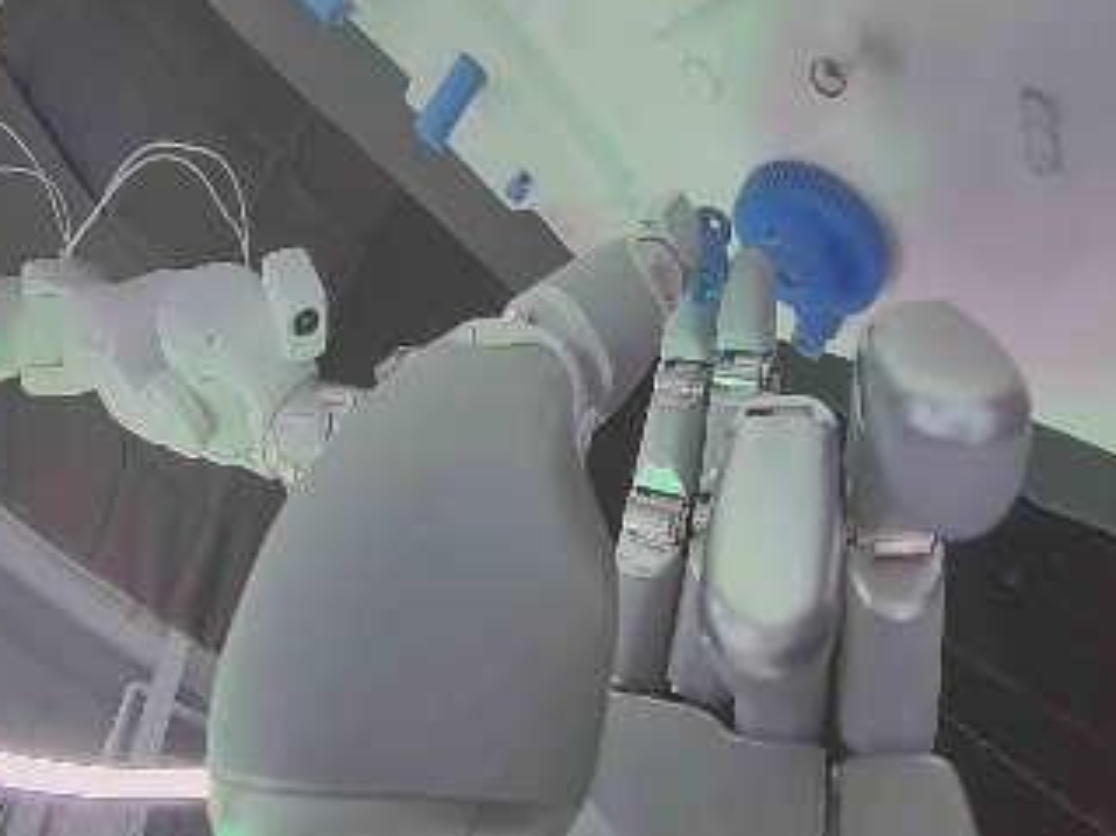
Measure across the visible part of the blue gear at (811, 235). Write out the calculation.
Physical size ~ 5.0 cm
Edge pixels: (775, 162), (850, 312)
Size in the image = sqrt((850 - 775)**2 + (312 - 162)**2) = 168 px
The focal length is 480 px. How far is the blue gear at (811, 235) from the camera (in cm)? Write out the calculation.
Distance from the camera = focal length * physical size / size in the image = 480 * 5.0 / 168 = 14.3 cm
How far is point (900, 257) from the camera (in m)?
0.136
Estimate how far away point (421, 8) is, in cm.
20.4
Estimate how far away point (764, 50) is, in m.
0.113
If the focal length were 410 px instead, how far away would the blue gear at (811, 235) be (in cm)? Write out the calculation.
Distance from the camera = focal length * physical size / size in the image = 410 * 5.0 / 168 = 12.2 cm
